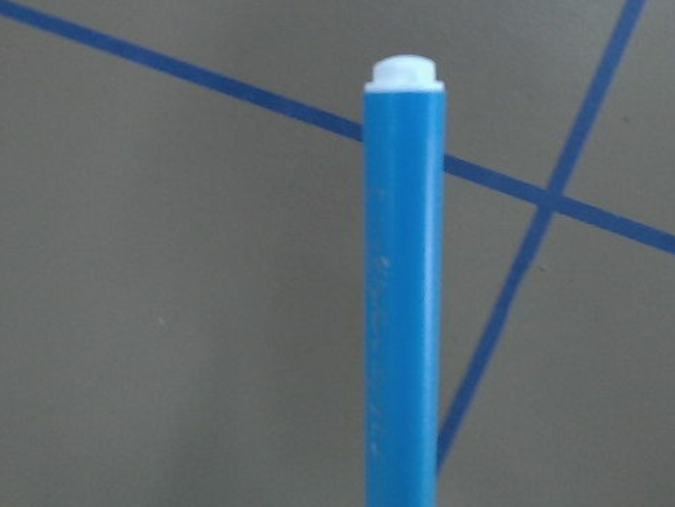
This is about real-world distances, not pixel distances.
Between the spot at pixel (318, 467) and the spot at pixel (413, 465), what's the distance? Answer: 10.9 inches.
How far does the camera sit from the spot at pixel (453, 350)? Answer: 14.9 inches.
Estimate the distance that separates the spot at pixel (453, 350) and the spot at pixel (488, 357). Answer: 0.8 inches.
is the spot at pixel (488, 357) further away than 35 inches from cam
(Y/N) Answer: N.
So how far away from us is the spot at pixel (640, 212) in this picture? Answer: 14.3 inches.
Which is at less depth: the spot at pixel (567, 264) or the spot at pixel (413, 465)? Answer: The spot at pixel (413, 465).
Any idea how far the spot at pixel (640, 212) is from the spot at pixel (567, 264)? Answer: 2.0 inches.
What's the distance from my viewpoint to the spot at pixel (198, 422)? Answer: 15.6 inches.
